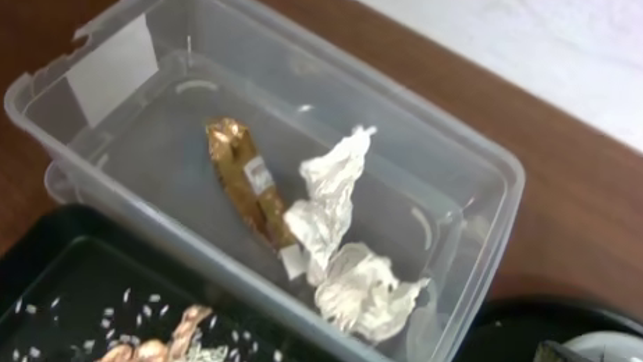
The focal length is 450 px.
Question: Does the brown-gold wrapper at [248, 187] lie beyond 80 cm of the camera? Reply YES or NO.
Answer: NO

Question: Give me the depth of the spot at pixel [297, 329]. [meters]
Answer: Somewhere near 0.300 m.

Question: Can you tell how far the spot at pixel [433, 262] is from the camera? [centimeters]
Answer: Roughly 39.1 cm from the viewpoint.

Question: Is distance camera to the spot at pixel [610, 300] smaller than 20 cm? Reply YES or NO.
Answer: NO

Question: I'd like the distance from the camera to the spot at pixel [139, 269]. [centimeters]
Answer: It's 34.0 cm away.

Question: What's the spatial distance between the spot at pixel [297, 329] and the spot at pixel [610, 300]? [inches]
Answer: About 12.1 in, straight-line.

